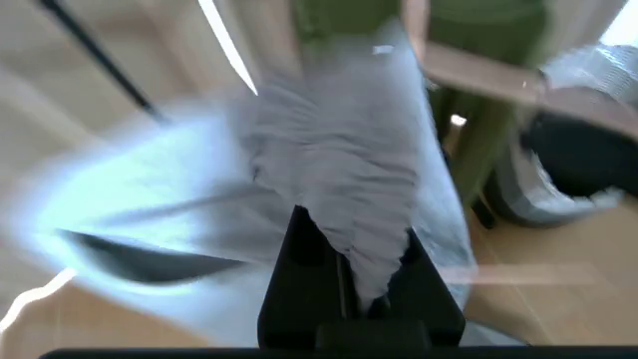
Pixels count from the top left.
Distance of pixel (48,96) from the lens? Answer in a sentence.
The range from the camera to pixel (48,96) is 27.1 in.
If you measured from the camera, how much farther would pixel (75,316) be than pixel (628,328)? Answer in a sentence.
Seen from the camera, pixel (75,316) lies further off than pixel (628,328) by about 18.6 in.
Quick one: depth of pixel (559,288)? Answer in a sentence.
The camera depth at pixel (559,288) is 40.8 in.
